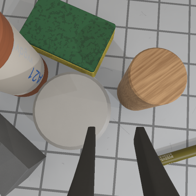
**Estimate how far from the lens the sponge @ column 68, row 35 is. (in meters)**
0.183 m from the camera.

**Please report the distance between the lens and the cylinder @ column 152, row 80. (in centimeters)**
Close to 12.3 cm.

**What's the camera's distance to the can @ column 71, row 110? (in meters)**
Roughly 0.166 m from the viewpoint.

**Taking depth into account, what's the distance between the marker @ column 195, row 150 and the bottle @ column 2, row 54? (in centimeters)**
The distance is about 21.8 cm.

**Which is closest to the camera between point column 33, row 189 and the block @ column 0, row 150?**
The block @ column 0, row 150 is nearer the lens.

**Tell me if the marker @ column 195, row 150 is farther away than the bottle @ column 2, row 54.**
Yep

